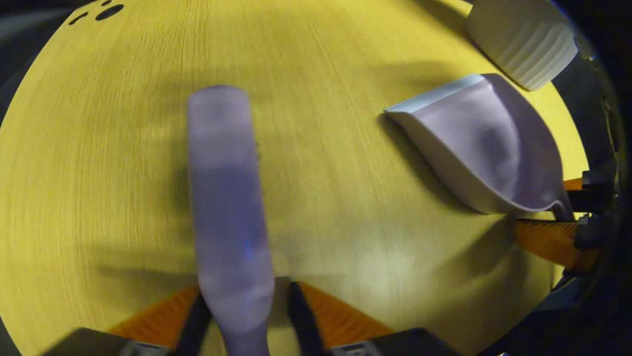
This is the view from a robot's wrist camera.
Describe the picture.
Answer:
A wide-angle view of a yellow wood-grain table with a pale lilac long-handled item between orange-and-black gripper fingers, a pale dustpan held by another orange gripper at the right, and a ribbed whitish object at the top right.
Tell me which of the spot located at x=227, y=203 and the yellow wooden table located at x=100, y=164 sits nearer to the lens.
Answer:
The spot located at x=227, y=203 is the nearer one.
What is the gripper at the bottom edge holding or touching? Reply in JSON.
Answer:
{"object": "pale lilac long-handled item", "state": "between the gripper fingers, contact unclear"}
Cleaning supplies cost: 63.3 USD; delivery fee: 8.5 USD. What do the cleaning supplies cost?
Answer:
63.3 USD
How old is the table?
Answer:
The photo can't show how old the table is.
